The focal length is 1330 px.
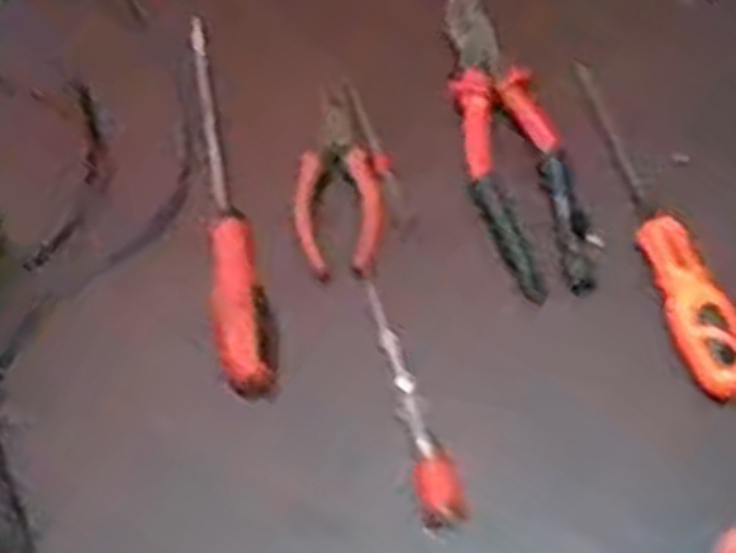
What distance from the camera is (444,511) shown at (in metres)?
0.689

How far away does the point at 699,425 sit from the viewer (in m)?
0.706

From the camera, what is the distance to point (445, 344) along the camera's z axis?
0.734 m

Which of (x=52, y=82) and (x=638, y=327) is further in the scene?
(x=52, y=82)

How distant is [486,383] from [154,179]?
22.3cm

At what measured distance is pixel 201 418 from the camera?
28.91 inches

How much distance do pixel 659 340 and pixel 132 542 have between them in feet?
0.984

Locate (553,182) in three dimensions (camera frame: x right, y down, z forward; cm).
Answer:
(10.7, -5.4, 75.9)

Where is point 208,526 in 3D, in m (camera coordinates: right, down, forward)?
(-0.083, 0.131, 0.715)

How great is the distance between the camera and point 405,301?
746 mm

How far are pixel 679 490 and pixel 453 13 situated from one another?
1.042 ft

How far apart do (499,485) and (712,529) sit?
11.1 centimetres

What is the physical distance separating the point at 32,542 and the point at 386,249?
0.244m

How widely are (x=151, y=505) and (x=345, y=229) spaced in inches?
7.27

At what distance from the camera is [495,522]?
2.281 ft

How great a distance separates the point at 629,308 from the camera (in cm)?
73.3

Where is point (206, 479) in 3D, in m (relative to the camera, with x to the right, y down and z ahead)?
(-0.086, 0.108, 0.723)

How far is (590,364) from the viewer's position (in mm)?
726

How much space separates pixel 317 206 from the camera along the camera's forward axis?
76.8 centimetres

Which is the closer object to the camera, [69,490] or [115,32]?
[69,490]

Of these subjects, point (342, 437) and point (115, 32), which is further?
point (115, 32)
